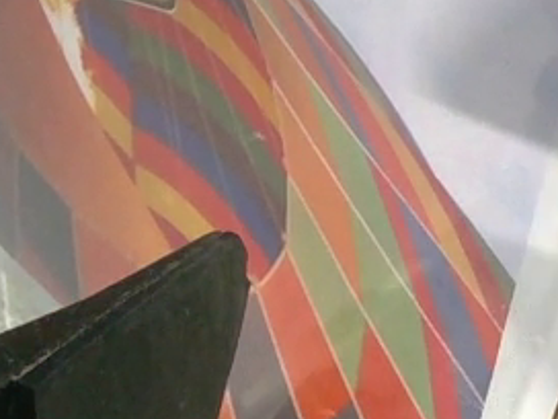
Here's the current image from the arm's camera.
Prompt: Give me the depth of the spot at pixel (306, 311).
Response: about 24.3 cm

Prompt: What depth does the camera see the spot at pixel (448, 350) at?
Response: about 20.1 cm

Prompt: What's the camera's distance to the spot at pixel (132, 309)?
Response: about 11.4 cm

